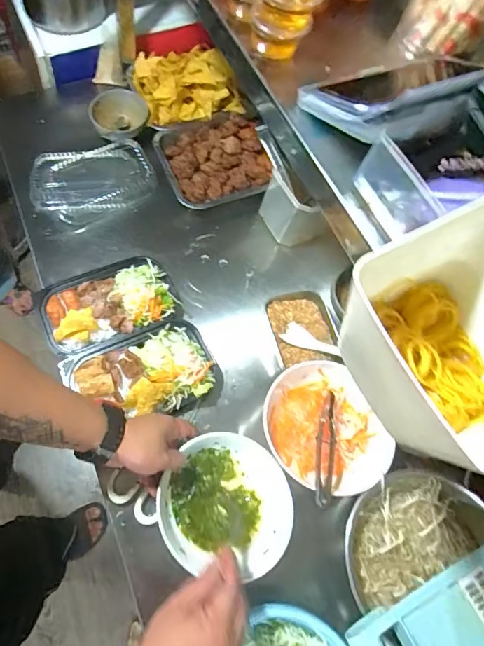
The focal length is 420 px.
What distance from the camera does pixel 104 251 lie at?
2.412 feet

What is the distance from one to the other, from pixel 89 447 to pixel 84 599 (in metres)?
1.069

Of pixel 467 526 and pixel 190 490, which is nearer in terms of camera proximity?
pixel 190 490

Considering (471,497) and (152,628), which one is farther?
(471,497)

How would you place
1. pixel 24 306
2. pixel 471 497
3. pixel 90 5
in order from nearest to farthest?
pixel 471 497 → pixel 90 5 → pixel 24 306

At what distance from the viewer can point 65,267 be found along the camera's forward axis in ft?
2.289

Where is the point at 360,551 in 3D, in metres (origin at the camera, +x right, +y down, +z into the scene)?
(0.138, 0.296, 0.611)

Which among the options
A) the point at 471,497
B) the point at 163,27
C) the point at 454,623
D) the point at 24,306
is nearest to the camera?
the point at 454,623

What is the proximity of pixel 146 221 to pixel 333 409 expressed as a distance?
46.1 centimetres

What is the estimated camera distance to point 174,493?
0.587 meters

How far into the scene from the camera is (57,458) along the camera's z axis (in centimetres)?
130.3

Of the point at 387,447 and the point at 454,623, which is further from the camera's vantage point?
the point at 387,447

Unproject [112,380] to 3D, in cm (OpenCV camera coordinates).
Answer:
(-20.1, 8.4, 59.7)

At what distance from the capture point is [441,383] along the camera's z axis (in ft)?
1.025

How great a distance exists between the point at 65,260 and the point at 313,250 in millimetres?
471

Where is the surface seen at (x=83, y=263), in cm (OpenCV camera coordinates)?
(-29.6, -11.0, 71.1)

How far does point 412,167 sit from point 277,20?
0.205m

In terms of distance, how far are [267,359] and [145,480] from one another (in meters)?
0.432

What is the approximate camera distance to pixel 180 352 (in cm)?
63.9

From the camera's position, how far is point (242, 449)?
0.633 m

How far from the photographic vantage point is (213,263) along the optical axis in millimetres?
770

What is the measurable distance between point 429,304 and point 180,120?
2.362ft

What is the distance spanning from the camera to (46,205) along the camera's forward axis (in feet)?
2.414
